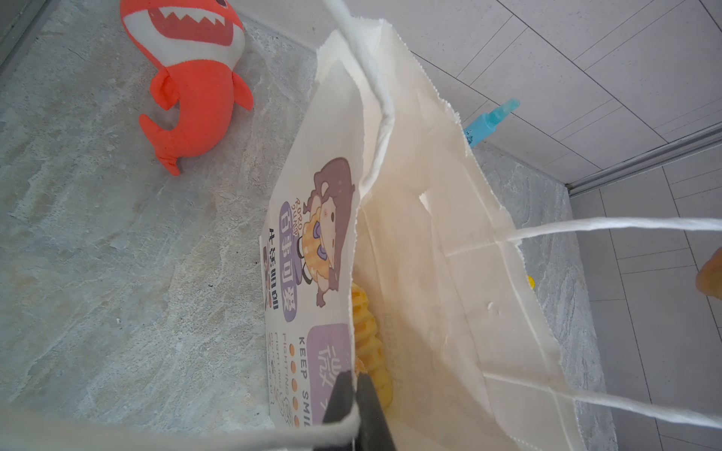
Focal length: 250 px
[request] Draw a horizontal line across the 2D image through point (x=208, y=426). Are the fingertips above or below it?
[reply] above
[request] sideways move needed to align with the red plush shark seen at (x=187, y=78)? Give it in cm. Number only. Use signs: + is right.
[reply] -18.2
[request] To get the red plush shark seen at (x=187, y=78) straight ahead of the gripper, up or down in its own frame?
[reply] up
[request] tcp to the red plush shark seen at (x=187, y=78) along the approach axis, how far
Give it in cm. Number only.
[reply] 27.4
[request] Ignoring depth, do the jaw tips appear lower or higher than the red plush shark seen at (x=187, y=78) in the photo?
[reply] lower
